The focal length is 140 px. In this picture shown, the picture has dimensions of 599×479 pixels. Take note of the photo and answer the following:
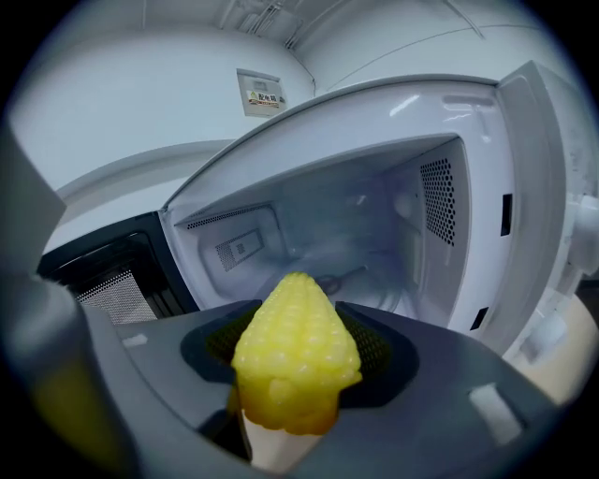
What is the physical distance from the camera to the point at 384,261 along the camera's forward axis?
0.255m

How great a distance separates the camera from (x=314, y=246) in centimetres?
39.4

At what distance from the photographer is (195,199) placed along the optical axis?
0.118m

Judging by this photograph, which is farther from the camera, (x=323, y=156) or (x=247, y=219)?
(x=247, y=219)

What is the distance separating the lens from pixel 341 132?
61 millimetres

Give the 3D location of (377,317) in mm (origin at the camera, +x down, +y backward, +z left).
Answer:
(44, -64, -41)

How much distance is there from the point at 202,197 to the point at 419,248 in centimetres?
21.6

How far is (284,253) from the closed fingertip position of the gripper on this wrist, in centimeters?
30.8

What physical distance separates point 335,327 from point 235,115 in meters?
1.222

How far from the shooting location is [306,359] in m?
0.054

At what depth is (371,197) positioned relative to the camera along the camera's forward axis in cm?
29.0

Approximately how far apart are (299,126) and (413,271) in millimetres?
183

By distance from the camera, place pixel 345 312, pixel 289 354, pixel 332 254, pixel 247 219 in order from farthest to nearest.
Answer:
1. pixel 332 254
2. pixel 247 219
3. pixel 345 312
4. pixel 289 354

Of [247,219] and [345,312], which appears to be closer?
[345,312]

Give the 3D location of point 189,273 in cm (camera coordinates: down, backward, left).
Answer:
(5.7, -17.3, 16.3)

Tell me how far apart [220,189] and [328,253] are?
0.314 meters

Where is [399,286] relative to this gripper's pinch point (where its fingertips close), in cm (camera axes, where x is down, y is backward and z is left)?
(2.4, -7.3, -15.4)

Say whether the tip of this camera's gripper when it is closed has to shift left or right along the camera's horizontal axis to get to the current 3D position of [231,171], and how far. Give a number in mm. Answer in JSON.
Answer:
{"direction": "left", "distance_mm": 43}

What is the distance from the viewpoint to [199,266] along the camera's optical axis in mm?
186

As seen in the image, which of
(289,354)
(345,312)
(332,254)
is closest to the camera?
(289,354)

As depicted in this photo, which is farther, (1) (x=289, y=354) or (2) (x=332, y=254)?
(2) (x=332, y=254)

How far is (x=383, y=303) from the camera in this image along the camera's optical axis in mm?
168

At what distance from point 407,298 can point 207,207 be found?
10.01 inches

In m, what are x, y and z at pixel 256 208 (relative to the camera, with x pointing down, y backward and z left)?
(-0.066, -0.334, 0.107)

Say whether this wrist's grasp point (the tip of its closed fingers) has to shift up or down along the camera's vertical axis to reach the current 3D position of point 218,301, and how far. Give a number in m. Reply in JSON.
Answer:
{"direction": "down", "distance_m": 0.057}

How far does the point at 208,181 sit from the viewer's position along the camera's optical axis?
0.337 ft

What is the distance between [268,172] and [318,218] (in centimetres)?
28.7
